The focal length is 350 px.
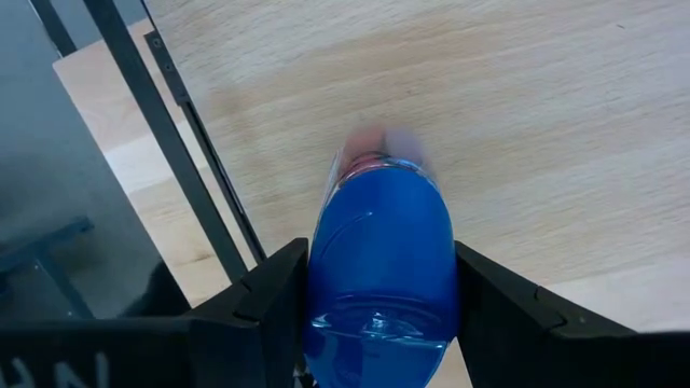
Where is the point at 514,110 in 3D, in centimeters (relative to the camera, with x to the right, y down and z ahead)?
(7.2, -3.7, 14.9)

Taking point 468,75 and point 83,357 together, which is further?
point 468,75

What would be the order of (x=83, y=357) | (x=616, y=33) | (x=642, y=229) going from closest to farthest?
(x=83, y=357)
(x=616, y=33)
(x=642, y=229)

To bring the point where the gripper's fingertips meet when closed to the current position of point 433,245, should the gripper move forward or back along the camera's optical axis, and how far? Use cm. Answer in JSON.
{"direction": "back", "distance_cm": 2.2}

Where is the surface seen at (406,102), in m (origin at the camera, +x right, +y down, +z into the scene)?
(0.026, -0.042, 0.155)

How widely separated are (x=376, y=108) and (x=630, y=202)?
12.1cm

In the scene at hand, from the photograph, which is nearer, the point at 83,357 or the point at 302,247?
the point at 83,357

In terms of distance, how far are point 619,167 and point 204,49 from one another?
19.2 cm

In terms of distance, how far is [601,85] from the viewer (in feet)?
0.46

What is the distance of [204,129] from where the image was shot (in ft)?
0.57

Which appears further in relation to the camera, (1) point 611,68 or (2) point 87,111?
(2) point 87,111

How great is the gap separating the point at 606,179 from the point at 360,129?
112 millimetres

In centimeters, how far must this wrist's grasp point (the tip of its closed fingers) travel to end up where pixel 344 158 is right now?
7.1

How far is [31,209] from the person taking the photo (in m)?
1.34

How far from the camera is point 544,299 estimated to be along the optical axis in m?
0.07

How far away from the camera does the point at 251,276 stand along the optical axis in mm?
76

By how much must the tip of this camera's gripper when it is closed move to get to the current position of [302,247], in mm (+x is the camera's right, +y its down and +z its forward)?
(-23, -5, -14)

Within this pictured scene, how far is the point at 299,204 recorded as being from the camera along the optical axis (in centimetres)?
18.1

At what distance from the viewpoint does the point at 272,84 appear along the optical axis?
6.33 inches

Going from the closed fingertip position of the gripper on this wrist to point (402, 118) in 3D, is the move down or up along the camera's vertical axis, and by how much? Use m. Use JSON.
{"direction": "up", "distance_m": 0.055}

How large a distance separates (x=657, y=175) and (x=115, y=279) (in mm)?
1664

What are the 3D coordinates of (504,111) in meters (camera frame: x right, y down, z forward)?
(0.068, -0.037, 0.150)

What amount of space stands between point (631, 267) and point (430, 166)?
10.8cm

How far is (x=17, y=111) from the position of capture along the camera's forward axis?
1202 millimetres

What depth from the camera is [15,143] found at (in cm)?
125.0

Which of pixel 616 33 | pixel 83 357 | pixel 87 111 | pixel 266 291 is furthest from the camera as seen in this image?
pixel 87 111

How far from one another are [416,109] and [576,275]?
114 millimetres
